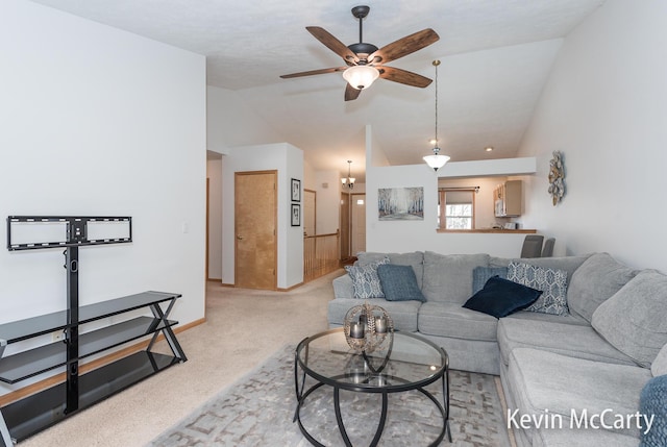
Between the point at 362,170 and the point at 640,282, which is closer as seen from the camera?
the point at 640,282

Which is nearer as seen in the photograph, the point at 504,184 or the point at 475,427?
the point at 475,427

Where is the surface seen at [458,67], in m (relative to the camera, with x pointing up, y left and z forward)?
(2.22, -1.77, 4.82)

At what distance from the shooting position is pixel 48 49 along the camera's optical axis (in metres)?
2.63

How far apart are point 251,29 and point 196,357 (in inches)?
127

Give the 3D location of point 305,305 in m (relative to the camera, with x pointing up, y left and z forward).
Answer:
(-1.18, 0.40, 4.85)

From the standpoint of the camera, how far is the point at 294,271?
19.9 ft

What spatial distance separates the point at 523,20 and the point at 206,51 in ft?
11.3

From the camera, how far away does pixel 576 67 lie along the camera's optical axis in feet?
11.8

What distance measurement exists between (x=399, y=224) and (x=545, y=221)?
2.17 meters

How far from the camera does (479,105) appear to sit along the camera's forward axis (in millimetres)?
5492

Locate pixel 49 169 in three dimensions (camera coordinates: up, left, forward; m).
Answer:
(0.42, 2.20, 2.62)

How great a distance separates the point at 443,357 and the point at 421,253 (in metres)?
1.70

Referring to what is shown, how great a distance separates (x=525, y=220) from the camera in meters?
6.24

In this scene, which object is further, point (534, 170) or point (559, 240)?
point (534, 170)

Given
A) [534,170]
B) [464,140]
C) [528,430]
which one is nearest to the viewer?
[528,430]

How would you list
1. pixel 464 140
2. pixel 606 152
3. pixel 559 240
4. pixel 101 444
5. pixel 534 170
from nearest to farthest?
1. pixel 101 444
2. pixel 606 152
3. pixel 559 240
4. pixel 534 170
5. pixel 464 140

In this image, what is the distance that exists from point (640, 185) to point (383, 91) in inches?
151

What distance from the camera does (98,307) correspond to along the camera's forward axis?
270cm

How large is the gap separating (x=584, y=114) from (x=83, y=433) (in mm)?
4798

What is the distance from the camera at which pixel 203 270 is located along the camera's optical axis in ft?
13.4

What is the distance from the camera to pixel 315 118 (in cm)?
633

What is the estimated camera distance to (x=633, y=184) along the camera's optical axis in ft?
8.18
